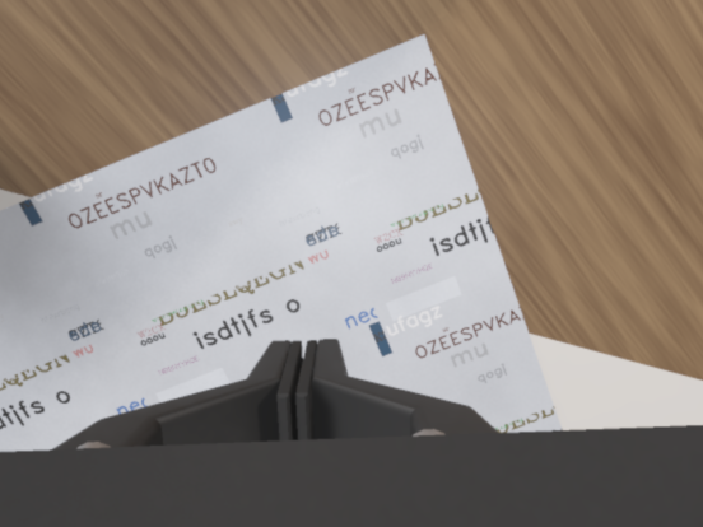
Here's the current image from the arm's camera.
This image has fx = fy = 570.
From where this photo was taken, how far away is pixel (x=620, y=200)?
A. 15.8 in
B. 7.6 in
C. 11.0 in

B

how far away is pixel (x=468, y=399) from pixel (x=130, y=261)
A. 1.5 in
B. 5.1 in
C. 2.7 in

B

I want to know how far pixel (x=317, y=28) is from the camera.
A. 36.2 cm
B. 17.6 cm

B

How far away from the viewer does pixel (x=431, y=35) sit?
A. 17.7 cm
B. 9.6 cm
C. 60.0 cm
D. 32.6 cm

A

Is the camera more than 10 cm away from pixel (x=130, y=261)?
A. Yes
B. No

A

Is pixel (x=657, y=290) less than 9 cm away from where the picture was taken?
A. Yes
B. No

B

